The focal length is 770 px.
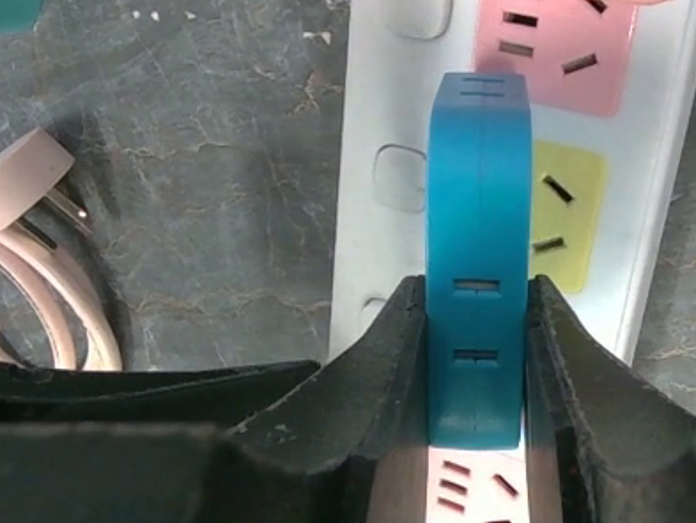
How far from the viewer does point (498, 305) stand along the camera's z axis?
0.387 feet

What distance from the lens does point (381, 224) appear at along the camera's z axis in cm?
19.1

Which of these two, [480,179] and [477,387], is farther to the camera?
[480,179]

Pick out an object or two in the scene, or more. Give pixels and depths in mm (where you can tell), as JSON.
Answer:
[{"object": "blue plug", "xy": [475, 238], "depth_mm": 118}, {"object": "pink cable", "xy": [7, 257]}]

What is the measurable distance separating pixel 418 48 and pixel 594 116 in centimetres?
4.3

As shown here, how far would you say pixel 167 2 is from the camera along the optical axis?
239 mm

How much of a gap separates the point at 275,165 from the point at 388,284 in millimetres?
65

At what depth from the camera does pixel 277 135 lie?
236 mm

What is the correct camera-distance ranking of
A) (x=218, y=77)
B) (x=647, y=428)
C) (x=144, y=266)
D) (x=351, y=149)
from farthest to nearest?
(x=144, y=266), (x=218, y=77), (x=351, y=149), (x=647, y=428)

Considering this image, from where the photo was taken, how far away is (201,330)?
284 mm

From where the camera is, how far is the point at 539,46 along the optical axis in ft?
0.505

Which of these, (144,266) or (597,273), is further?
(144,266)

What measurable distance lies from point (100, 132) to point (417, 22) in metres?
0.144

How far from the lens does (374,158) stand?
186 millimetres

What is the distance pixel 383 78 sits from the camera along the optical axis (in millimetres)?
177

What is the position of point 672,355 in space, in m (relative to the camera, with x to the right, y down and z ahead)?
(0.087, 0.026, 0.196)

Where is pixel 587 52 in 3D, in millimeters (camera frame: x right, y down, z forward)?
(49, -43, 149)
